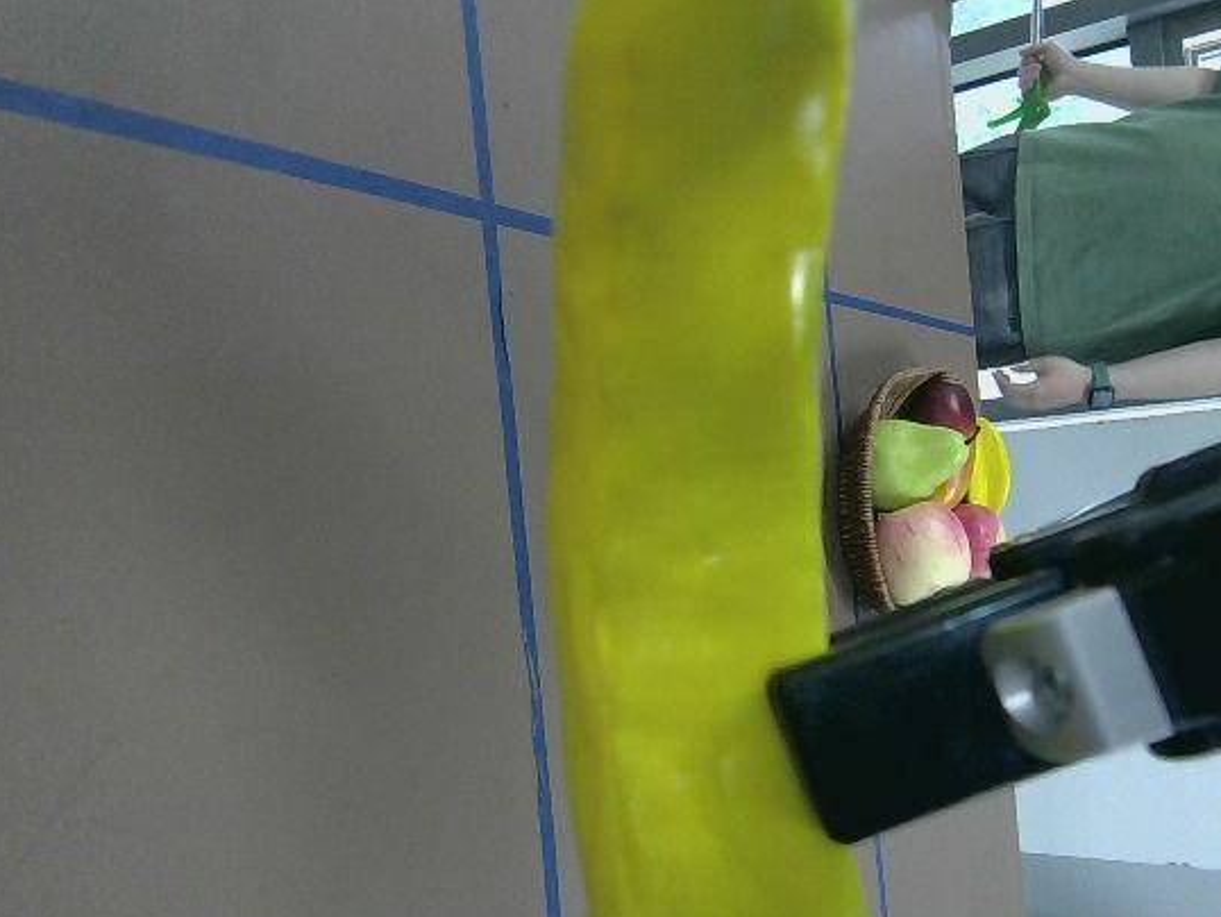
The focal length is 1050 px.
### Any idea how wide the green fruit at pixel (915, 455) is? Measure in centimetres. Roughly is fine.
7 centimetres, roughly.

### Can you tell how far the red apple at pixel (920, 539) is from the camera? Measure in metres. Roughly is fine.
Estimated at 0.82 metres.

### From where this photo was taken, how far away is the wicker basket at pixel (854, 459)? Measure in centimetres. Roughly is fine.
Roughly 82 centimetres from the viewpoint.

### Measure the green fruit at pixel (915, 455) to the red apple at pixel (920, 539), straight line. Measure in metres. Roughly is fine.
Best guess: 0.07 metres.

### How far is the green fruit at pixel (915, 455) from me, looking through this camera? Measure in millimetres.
Somewhere near 816 millimetres.

